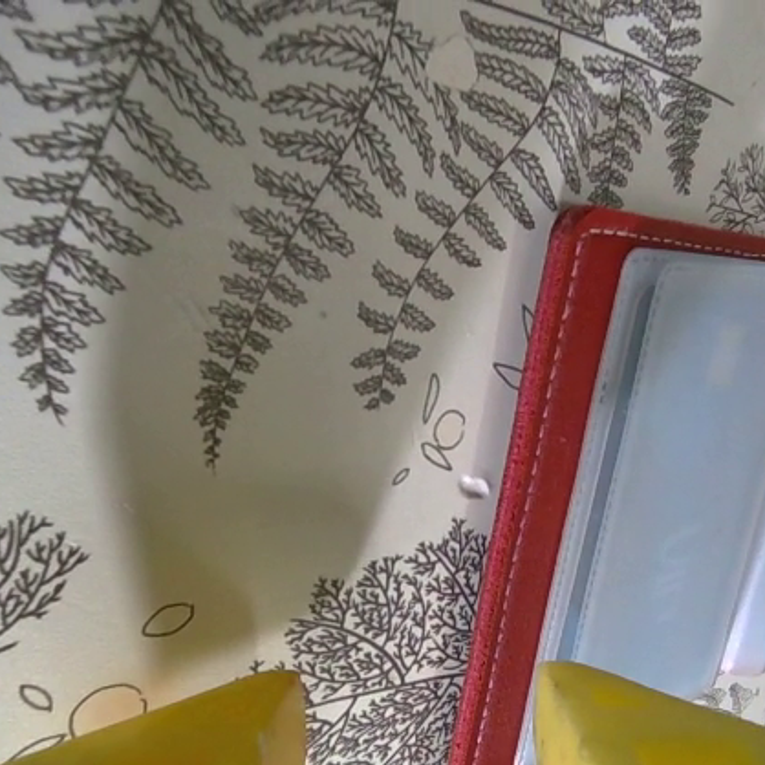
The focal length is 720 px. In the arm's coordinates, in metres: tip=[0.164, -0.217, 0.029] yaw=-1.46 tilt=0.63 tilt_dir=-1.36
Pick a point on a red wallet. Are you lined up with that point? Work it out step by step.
Red wallet: at (731, 476)
Where the gripper would land if it went straight down: (353, 636)
Error right in the image ≈ 0.078 m
Error up in the image ≈ 0.007 m
Image right, in the arm's axes = (cos(yaw), sin(yaw)) = (cos(-1.46), sin(-1.46)) = (0.111, -0.994)
Image up, in the arm's axes = (-sin(yaw), cos(yaw)) = (0.994, 0.111)
Move = error right · image right + error up · image up = 0.078 · (0.111, -0.994) + 0.007 · (0.994, 0.111) = (0.016, -0.077) m
New position = tip + move = (0.164, -0.217) + (0.016, -0.077) = (0.180, -0.294) m
Distance to move = √(0.016² + (-0.077)²) = 0.079 m
Lined up (within 0.02 m)? 0.079 ≥ 0.02, so no
